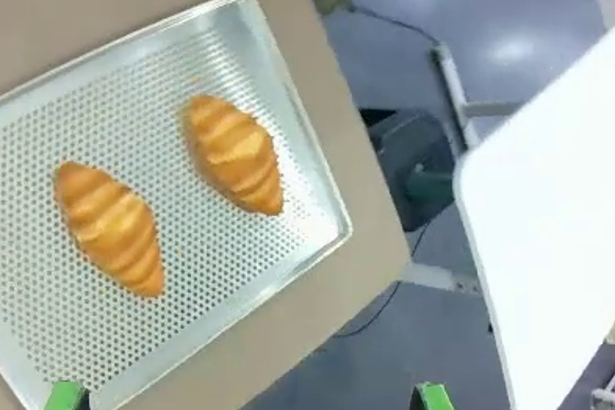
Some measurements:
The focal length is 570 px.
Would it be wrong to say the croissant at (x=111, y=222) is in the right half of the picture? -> Yes
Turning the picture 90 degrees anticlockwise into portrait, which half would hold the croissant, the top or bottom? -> Bottom
